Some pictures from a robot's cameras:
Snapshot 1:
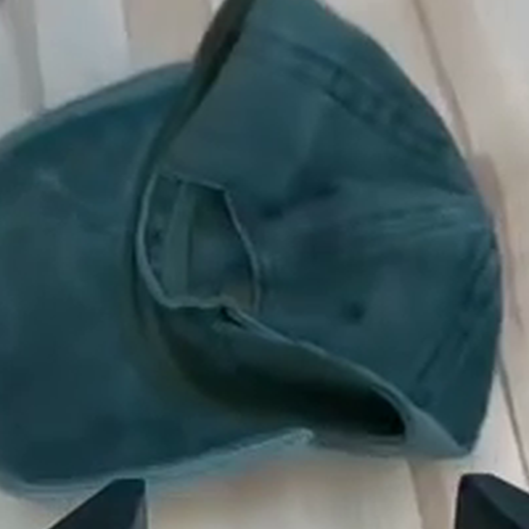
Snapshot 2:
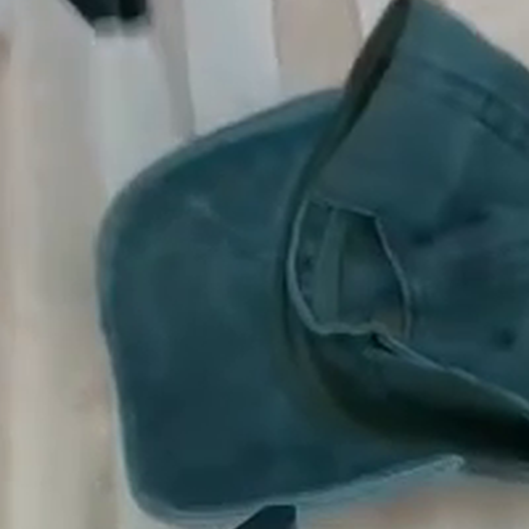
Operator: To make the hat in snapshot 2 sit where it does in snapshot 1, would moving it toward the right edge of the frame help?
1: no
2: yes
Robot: 1: no
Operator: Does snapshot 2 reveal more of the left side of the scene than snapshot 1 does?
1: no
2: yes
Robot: 2: yes
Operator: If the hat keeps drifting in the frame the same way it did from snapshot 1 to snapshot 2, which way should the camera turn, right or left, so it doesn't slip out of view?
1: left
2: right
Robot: 2: right
